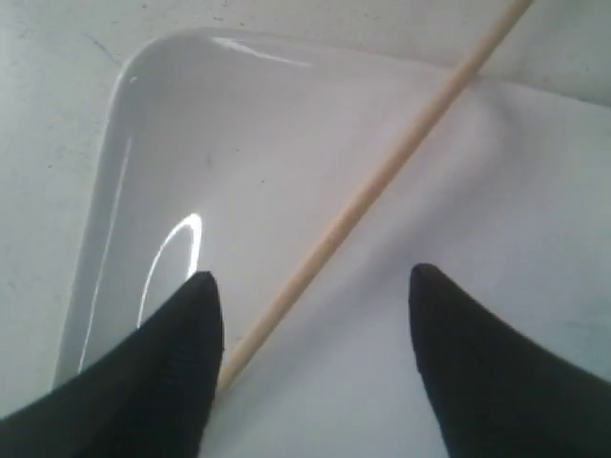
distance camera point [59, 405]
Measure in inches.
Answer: 2.7 in
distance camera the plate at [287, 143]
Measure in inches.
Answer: 7.9 in
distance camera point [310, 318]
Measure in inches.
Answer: 7.7 in
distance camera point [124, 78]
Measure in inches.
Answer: 8.6 in
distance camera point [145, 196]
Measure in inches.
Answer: 8.4 in
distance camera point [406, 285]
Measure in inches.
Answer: 7.3 in
